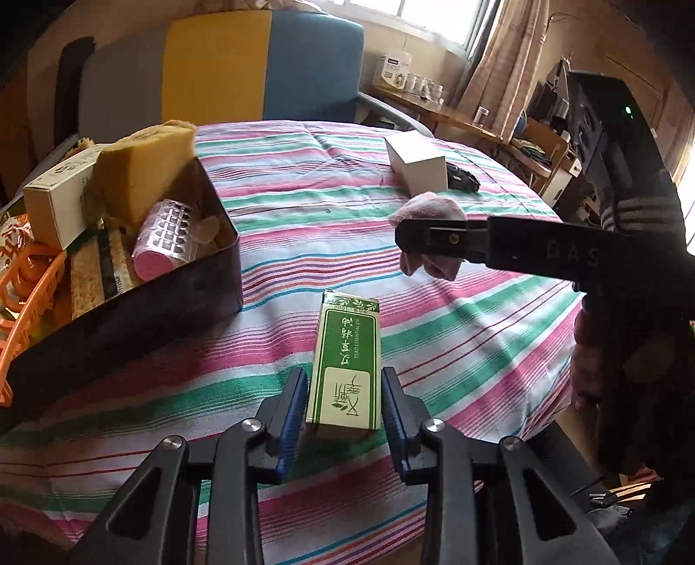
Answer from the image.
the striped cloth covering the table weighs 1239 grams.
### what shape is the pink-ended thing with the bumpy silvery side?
a cylinder

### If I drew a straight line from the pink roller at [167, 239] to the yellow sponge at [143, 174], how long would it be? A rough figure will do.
Just about 0.05m.

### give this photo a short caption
robot grippers at a cluttered table

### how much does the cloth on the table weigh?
it weighs 1239 grams.

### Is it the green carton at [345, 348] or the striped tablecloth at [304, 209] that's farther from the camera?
The striped tablecloth is farther.

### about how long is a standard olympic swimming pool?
50 metres

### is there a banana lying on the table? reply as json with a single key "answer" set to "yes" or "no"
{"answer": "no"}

